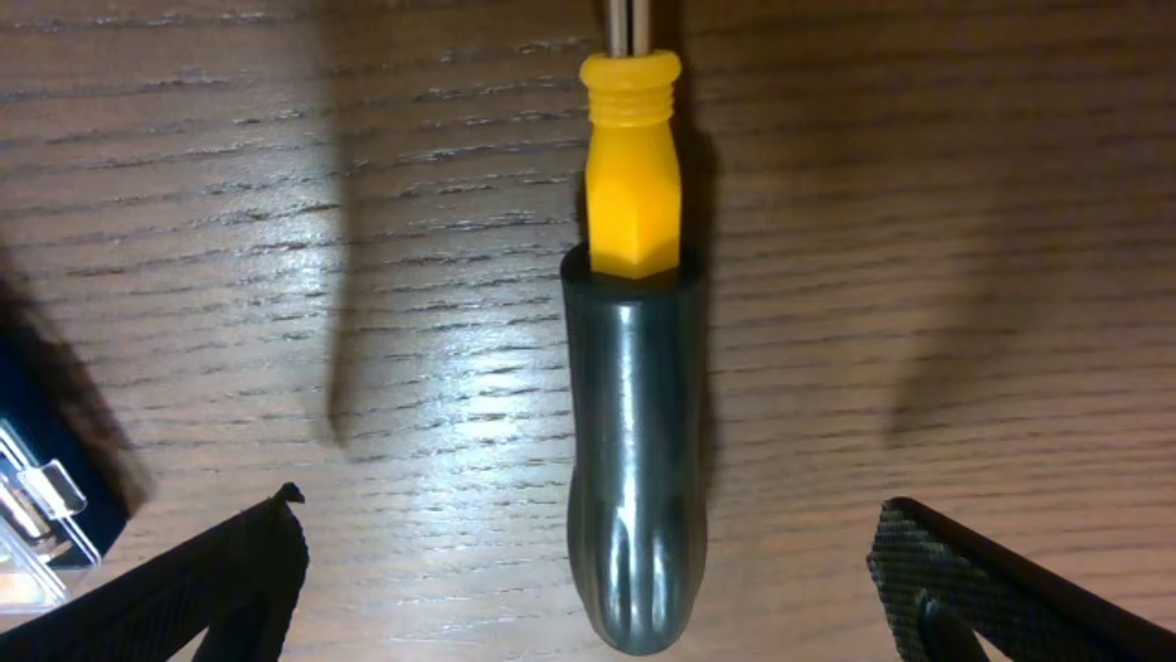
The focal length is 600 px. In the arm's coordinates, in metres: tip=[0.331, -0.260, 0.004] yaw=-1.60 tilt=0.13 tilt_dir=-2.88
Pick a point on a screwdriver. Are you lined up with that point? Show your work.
Screwdriver: at (633, 423)
Where the gripper would land: (581, 547)
Gap right in the image ≈ 0.007 m
Gap up in the image ≈ 0.027 m
Image right, in the arm's axes = (cos(yaw), sin(yaw)) = (cos(-1.60), sin(-1.60)) = (-0.029, -1.000)
Image up, in the arm's axes = (-sin(yaw), cos(yaw)) = (1.000, -0.029)
Move = gap right · image right + gap up · image up = 0.007 · (-0.029, -1.000) + 0.027 · (1.000, -0.029) = (0.027, -0.008) m
New position = tip + move = (0.331, -0.260) + (0.027, -0.008) = (0.358, -0.268) m
Length of the move = √(0.027² + (-0.008)²) = 0.028 m
Lined up (within 0.02 m)? 0.028 ≥ 0.02, so no
